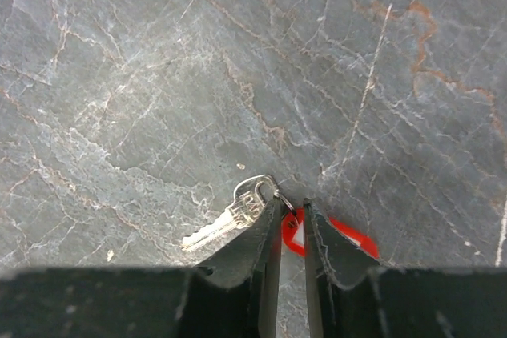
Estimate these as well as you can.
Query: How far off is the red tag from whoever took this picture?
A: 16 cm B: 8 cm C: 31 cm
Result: A
